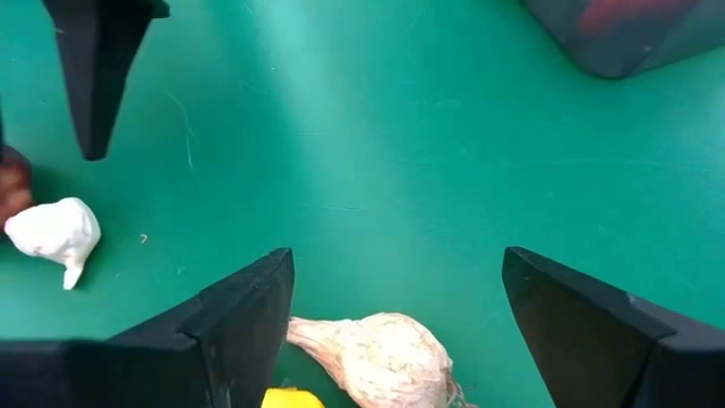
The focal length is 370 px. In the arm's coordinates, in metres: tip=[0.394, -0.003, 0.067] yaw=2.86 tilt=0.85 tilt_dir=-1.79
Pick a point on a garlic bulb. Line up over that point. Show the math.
Garlic bulb: at (380, 351)
Going straight down, the gripper lands at: (395, 306)
Gap right in the picture ≈ -0.007 m
Gap up in the picture ≈ -0.019 m
Picture right, in the arm's axes = (cos(yaw), sin(yaw)) = (cos(2.86), sin(2.86)) = (-0.961, 0.278)
Picture up, in the arm's axes = (-sin(yaw), cos(yaw)) = (-0.278, -0.961)
Move = gap right × picture right + gap up × picture up = -0.007 × (-0.961, 0.278) + (-0.019) × (-0.278, -0.961) = (0.012, 0.016) m
New position = tip + move = (0.394, -0.003) + (0.012, 0.016) = (0.406, 0.013) m
Distance to move = √(0.012² + 0.016²) = 0.02000 m
Lined up before moving (within 0.02 m)? 0.02000 ≥ 0.02, so no
